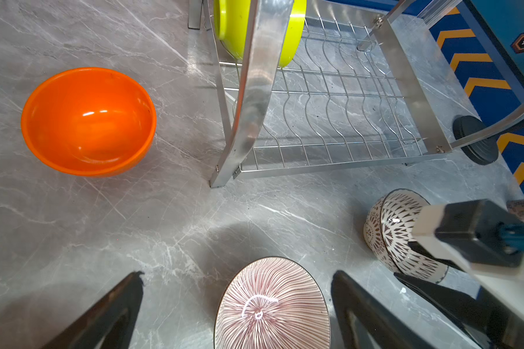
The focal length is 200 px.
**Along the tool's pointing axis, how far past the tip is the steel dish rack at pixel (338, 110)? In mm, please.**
312 mm

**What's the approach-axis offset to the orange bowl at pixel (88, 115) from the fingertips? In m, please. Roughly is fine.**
0.16 m

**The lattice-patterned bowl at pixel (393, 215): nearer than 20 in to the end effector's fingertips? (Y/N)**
Y

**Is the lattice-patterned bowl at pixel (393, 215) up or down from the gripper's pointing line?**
down

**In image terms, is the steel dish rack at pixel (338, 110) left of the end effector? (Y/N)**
N

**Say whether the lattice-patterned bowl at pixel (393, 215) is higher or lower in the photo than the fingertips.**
higher

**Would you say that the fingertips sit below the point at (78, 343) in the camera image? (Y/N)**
N

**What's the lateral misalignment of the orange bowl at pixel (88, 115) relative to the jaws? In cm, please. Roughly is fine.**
17 cm to the left

